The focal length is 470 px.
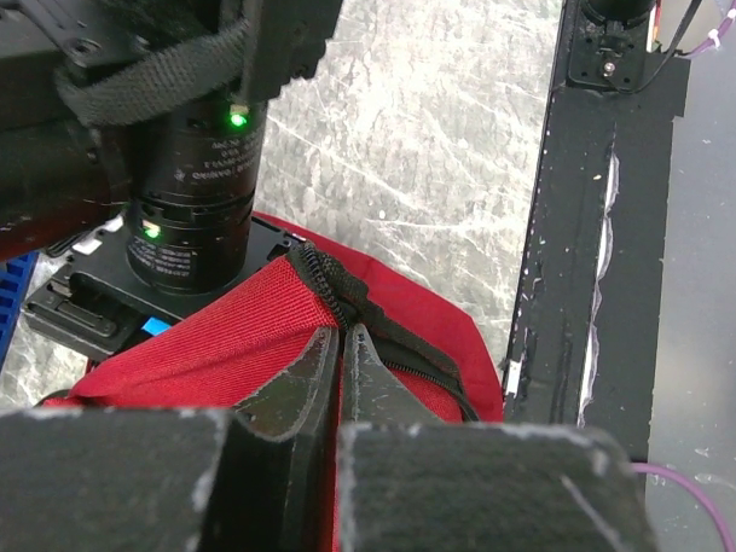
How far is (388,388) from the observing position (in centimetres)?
9.1

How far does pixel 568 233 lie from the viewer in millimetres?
428

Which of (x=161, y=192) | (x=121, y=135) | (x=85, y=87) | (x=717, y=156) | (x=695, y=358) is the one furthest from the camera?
(x=717, y=156)

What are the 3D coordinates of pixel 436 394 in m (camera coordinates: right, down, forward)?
(0.027, 0.046, 0.184)

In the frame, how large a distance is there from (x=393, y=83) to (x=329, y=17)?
361 mm

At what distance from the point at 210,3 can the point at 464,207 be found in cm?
33.7

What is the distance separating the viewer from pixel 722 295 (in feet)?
1.321

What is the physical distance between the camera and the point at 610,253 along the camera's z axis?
1.373 feet

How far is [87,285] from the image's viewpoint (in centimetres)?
22.2

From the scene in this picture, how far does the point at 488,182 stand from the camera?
44.9 centimetres

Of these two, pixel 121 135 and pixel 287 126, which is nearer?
pixel 121 135

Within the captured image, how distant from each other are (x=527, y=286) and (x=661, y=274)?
11.6 centimetres

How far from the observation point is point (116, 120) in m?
0.135

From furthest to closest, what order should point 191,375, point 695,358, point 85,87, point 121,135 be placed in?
1. point 695,358
2. point 191,375
3. point 121,135
4. point 85,87

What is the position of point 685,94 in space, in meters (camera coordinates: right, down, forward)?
(0.306, -0.175, 0.453)

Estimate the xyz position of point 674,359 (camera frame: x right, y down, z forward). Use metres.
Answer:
(0.256, 0.070, 0.392)

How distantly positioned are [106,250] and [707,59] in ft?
1.816

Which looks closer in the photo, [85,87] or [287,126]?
[85,87]

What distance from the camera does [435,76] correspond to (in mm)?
484

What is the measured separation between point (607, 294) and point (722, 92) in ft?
0.778

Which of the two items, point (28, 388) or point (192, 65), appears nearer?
point (192, 65)

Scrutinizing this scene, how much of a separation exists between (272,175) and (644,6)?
15.59 inches

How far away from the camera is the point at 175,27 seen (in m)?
0.140
